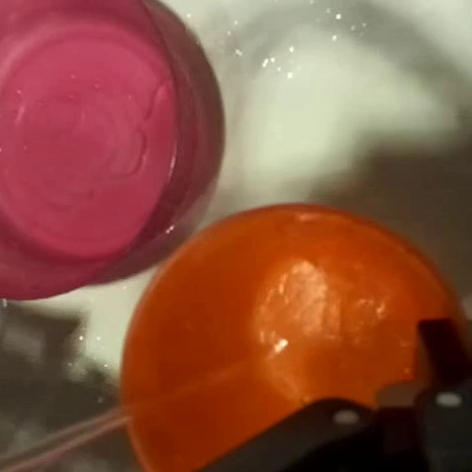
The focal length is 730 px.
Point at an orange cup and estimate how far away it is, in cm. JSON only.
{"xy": [287, 303], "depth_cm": 20.5}
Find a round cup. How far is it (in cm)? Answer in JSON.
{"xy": [45, 140], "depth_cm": 29.2}
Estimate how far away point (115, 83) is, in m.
0.28
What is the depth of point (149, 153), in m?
0.29
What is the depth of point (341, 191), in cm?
27.5
